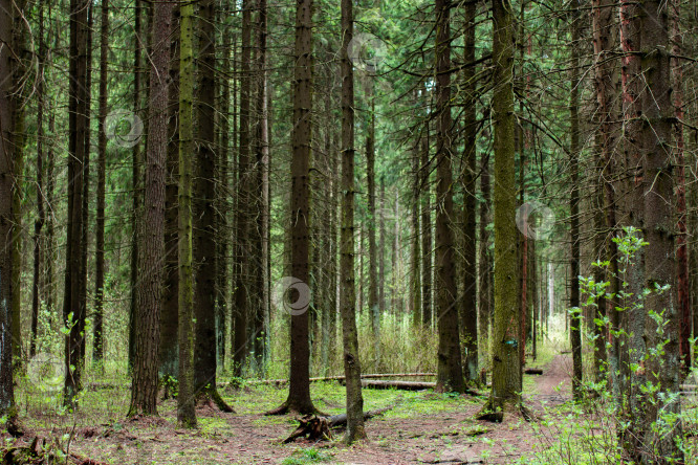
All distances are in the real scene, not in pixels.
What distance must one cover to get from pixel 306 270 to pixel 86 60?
669 centimetres

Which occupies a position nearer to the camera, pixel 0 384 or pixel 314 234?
pixel 0 384

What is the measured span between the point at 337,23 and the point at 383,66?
2.62 m

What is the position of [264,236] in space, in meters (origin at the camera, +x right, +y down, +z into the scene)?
(-2.36, 0.10, 16.51)

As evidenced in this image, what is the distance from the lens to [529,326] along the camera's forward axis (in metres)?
28.3

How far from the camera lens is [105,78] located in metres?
14.8

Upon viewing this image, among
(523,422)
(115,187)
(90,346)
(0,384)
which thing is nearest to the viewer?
(0,384)

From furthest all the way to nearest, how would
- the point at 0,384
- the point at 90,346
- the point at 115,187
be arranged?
the point at 115,187
the point at 90,346
the point at 0,384

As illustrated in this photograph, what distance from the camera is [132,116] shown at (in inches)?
595

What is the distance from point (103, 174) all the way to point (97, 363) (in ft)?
16.7

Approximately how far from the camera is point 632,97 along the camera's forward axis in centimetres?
622

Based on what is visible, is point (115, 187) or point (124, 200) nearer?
point (124, 200)

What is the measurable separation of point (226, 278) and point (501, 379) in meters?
9.29

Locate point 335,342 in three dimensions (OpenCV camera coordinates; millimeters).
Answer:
(-446, 3767, 20071)

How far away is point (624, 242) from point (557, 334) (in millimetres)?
46390

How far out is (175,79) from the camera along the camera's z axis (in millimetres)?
12937

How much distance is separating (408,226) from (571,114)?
17.0 metres

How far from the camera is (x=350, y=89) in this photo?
28.8 ft

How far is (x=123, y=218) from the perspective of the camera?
1687 cm

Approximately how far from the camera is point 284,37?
18.0m

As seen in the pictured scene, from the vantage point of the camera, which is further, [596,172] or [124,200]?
[124,200]

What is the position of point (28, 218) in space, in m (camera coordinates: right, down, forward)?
(-6.96, -0.31, 12.83)

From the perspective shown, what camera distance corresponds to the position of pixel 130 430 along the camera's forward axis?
886 centimetres
